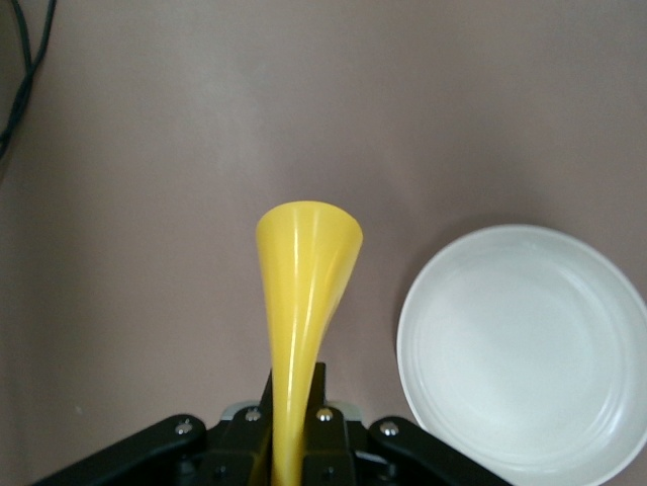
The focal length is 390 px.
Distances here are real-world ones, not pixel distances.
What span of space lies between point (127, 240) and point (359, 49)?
28.7cm

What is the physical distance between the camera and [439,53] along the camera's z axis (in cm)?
37.8

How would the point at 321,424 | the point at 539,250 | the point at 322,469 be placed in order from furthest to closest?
the point at 539,250 → the point at 321,424 → the point at 322,469

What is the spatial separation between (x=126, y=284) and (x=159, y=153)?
127 mm

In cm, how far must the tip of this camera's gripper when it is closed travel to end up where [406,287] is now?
19.0

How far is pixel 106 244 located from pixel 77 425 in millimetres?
156

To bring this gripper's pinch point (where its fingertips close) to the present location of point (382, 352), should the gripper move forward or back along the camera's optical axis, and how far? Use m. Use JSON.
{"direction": "forward", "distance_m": 0.161}

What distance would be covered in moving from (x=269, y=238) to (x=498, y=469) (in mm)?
263

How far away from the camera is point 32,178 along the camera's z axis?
377 millimetres

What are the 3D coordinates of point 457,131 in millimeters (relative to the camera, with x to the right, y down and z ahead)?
(121, -105, 360)

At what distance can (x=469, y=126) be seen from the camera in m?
0.361

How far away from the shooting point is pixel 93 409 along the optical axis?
1.078 feet

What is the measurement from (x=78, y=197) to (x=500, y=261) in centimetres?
38.9

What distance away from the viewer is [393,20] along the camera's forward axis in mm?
388

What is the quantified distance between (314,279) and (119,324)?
0.906 feet

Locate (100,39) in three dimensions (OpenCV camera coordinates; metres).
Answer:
(-0.236, -0.214, 0.405)

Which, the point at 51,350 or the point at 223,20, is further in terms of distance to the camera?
the point at 223,20

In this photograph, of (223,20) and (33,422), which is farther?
(223,20)

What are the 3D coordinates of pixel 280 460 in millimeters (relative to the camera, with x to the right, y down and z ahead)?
(-12, 59, 107)

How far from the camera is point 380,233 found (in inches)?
13.58

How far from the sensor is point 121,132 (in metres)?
0.381

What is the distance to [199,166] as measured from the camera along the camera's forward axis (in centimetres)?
36.9

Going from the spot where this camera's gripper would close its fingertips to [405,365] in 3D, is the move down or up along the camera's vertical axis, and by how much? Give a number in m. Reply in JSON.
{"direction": "down", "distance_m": 0.034}

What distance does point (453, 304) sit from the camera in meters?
0.324

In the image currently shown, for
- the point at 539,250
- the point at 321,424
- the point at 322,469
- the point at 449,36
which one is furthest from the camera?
the point at 449,36

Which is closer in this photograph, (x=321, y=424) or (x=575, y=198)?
(x=321, y=424)

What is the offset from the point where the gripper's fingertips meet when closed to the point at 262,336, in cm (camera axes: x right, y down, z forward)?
(-4.3, 1.9, 17.0)
